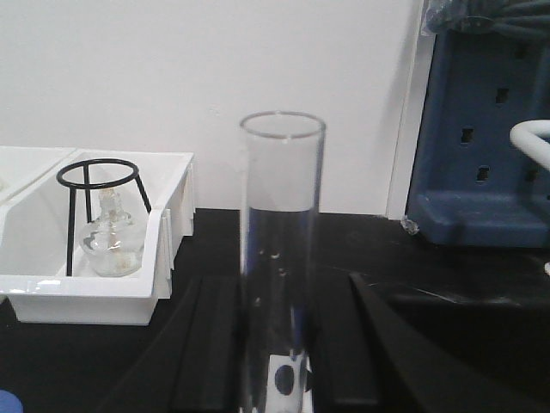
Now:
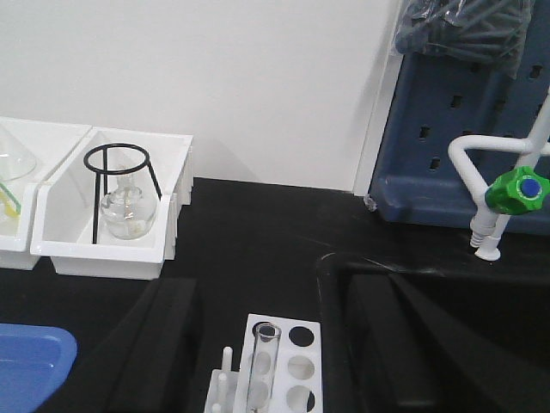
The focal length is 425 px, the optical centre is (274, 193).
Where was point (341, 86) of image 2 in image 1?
[363, 89]
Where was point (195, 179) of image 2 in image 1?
[198, 209]
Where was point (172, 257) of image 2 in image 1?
[167, 295]
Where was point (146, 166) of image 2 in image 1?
[134, 180]
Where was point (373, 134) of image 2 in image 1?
[405, 143]
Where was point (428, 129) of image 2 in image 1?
[471, 131]
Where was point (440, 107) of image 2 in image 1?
[483, 103]
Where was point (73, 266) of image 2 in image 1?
[39, 309]
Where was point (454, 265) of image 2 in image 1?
[530, 292]
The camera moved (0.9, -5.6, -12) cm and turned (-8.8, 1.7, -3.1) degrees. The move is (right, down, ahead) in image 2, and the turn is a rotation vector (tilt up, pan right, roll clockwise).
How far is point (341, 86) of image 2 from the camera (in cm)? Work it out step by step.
Same point in image 1: (363, 89)
Lens distortion: small
With the camera's turn undone = (363, 89) rotated by (8.8, -1.7, 3.1) degrees = (362, 22)
Parallax in y = 22 − 86 = -64 px
Pixels from centre = 22 − 193 = -171 px
Depth = (focal length × move down − pixels from centre × move ahead) / parallax = (425 × (-5.6) − (-171) × (-12)) / (-64) = (-2380 − 2052) / (-64) = -4432 / (-64) = 69.2 cm
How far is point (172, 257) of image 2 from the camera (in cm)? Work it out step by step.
Same point in image 1: (167, 295)
Lens distortion: small
With the camera's turn undone = (167, 295) rotated by (8.8, -1.7, 3.1) degrees = (153, 222)
Parallax in y = 222 − 257 = -35 px
Pixels from centre = 222 − 193 = 29 px
Depth = (focal length × move down − pixels from centre × move ahead) / parallax = (425 × (-5.6) − 29 × (-12)) / (-35) = (-2380 − (-348)) / (-35) = -2032 / (-35) = 58.1 cm
